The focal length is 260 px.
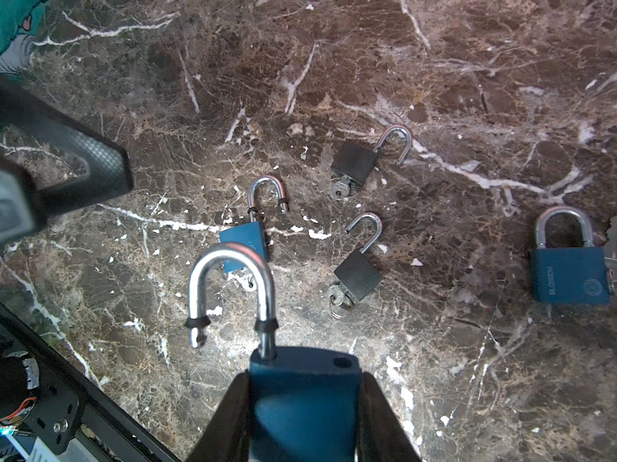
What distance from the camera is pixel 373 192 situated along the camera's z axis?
23.1 cm

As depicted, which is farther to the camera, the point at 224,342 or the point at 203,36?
the point at 203,36

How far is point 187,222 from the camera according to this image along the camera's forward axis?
0.282m

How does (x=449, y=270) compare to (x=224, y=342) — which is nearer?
(x=449, y=270)

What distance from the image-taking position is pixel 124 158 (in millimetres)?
88

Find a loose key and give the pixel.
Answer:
[614, 240]

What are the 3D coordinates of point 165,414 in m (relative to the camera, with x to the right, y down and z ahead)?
(-0.149, 0.179, 0.259)

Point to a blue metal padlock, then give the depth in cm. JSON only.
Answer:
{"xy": [305, 403], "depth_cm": 7.9}

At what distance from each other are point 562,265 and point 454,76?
15.8 cm

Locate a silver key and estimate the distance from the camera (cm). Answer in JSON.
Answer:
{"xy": [340, 189], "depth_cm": 23.3}

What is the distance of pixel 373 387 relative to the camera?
7.9 centimetres

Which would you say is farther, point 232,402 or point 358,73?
point 358,73

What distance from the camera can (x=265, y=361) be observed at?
8.4cm

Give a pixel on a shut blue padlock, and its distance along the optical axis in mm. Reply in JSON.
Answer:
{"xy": [570, 275], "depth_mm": 175}

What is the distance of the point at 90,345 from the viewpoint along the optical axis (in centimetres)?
29.8

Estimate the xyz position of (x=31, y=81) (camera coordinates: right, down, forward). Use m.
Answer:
(-0.429, -0.217, 0.395)

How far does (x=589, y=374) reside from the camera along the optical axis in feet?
0.577

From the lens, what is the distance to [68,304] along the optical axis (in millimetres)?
316

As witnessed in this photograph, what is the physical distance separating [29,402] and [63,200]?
1.220ft

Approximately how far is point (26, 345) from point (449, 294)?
1.630 ft

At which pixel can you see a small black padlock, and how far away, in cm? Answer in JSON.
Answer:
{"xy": [354, 162], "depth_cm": 22.8}

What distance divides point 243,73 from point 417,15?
17.6cm
